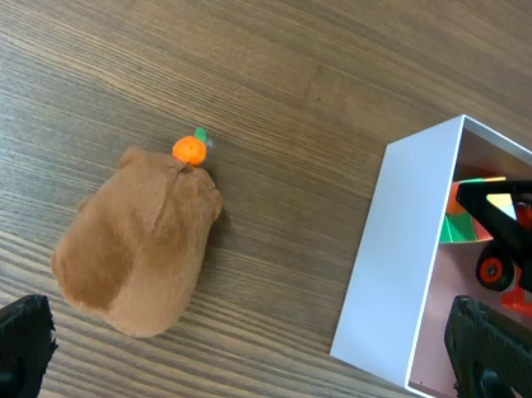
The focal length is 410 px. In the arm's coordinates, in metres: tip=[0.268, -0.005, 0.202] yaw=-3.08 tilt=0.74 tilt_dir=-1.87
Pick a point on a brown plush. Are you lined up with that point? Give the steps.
Brown plush: pixel (127, 257)
Where the gripper would land if lowered straight down: (172, 285)
Offset right in the picture: about -0.024 m
Offset up in the picture: about 0.015 m
Picture right, in the arm's axes = (cos(yaw), sin(yaw)) = (cos(-3.08), sin(-3.08)) = (-0.998, -0.062)
Picture up, in the arm's axes = (-sin(yaw), cos(yaw)) = (0.062, -0.998)
Move = offset right * picture right + offset up * picture up = -0.024 * (-0.998, -0.062) + 0.015 * (0.062, -0.998) = (0.025, -0.013) m
Target = tip + move = (0.268, -0.005) + (0.025, -0.013) = (0.293, -0.018) m
Length of the move = sqrt(0.025^2 + (-0.013)^2) = 0.028 m
Lined up (within 0.02 m)? 0.028 >= 0.02, so no
